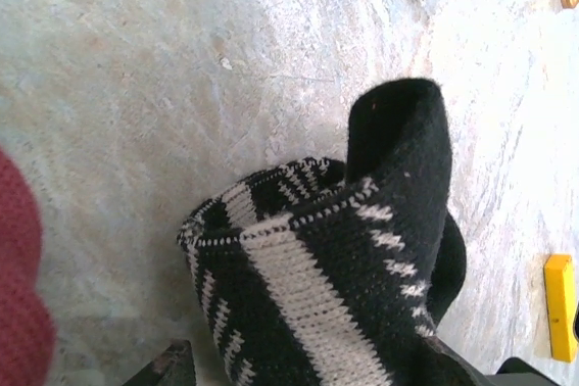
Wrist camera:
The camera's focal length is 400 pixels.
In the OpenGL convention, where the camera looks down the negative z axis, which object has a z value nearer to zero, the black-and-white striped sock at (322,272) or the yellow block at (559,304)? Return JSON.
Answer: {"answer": "the black-and-white striped sock"}
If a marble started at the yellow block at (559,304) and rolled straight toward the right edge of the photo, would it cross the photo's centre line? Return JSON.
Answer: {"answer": "no"}
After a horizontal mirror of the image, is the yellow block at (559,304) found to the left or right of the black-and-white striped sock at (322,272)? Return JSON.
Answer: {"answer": "left"}
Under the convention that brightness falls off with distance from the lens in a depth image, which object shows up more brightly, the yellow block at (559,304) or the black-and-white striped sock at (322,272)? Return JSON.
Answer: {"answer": "the black-and-white striped sock"}
